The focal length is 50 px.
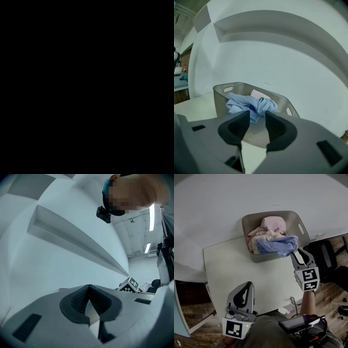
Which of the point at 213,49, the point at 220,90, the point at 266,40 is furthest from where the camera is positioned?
the point at 213,49

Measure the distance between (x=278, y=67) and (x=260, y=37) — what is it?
0.837 ft

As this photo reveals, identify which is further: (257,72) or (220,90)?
(257,72)

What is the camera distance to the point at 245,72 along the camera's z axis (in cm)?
37.1

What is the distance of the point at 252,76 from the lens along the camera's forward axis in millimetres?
369

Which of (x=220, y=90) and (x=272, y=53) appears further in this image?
(x=272, y=53)

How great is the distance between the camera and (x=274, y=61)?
12.89 inches

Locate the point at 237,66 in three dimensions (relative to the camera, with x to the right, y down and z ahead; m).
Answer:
(-0.181, -0.160, 0.374)

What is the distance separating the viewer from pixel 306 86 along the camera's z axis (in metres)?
0.32

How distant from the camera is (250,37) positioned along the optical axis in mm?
316

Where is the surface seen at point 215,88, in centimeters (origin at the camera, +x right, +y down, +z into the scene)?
(-19.3, 0.8, 18.4)

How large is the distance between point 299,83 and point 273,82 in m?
0.18

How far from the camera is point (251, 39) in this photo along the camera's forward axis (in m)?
0.32

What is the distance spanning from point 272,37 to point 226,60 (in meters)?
0.41

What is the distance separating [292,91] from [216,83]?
66.5 cm

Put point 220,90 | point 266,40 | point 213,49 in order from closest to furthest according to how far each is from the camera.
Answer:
point 220,90
point 266,40
point 213,49

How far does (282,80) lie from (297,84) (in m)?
0.11

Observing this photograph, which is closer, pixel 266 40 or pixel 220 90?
pixel 220 90

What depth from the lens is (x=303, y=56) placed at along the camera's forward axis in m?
0.28

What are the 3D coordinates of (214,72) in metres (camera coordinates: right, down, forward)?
(-0.479, -0.143, 0.426)

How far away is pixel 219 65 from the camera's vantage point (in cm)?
40.1

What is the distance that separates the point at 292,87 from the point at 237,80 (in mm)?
406

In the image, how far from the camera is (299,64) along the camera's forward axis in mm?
302
